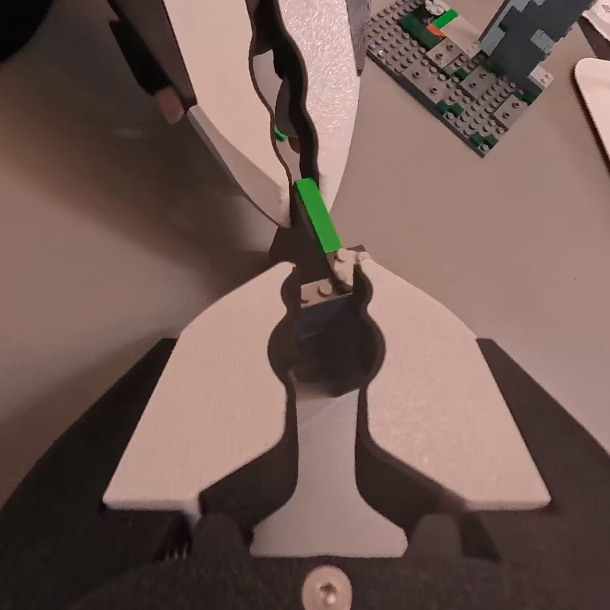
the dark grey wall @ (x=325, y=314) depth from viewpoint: 16 cm
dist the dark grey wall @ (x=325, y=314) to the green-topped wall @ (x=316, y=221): 4 cm
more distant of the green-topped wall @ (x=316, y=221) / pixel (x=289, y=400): the green-topped wall @ (x=316, y=221)
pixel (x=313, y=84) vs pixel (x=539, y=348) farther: pixel (x=539, y=348)
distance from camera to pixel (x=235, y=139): 15 cm
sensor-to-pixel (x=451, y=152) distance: 28 cm
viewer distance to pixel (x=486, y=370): 9 cm
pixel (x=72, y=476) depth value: 7 cm
